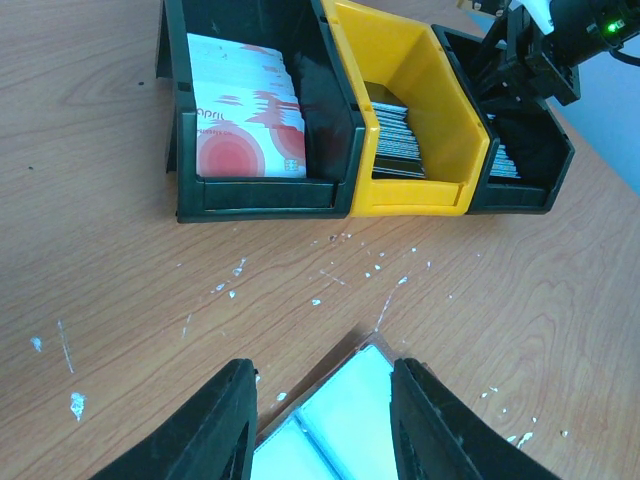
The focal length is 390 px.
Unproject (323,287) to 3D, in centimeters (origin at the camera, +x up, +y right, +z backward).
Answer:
(-3.4, 0.5, -28.5)

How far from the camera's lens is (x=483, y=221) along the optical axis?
0.394m

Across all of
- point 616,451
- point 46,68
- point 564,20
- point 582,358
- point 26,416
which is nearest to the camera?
point 26,416

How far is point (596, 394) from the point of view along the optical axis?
1.144 feet

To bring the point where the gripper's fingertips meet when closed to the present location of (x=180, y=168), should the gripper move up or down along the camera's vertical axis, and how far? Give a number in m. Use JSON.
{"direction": "up", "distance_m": 0.075}

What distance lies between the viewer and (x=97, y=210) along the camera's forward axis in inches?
9.63

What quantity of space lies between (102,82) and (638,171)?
0.713 m

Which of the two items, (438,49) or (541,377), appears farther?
(438,49)

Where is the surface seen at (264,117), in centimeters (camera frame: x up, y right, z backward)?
(9.5, -4.0, -30.1)

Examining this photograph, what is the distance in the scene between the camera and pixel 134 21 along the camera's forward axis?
1.074ft

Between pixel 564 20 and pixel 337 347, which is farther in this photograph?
pixel 564 20

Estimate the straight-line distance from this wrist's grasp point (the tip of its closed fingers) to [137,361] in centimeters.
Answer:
16.1

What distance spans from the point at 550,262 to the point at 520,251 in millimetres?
42

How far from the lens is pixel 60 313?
211mm

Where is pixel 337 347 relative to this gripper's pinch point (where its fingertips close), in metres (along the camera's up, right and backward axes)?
(-0.038, 0.013, -0.173)

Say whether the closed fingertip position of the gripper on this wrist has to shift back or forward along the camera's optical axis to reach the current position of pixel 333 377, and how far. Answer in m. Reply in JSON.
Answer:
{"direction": "forward", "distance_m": 0.148}

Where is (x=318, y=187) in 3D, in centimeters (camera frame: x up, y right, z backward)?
(3.6, 0.1, -26.0)

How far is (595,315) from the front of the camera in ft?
1.311

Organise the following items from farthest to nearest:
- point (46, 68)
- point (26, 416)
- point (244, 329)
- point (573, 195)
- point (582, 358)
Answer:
point (573, 195) → point (582, 358) → point (46, 68) → point (244, 329) → point (26, 416)

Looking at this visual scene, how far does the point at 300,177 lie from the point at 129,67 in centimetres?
16.3

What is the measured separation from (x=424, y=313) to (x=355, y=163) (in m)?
0.134

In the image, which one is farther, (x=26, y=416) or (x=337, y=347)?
(x=337, y=347)

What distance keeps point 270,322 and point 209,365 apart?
4.7 cm

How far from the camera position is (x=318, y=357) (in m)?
0.260

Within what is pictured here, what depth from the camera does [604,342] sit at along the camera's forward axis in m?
0.386

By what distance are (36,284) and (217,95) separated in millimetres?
175

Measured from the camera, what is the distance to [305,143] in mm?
306
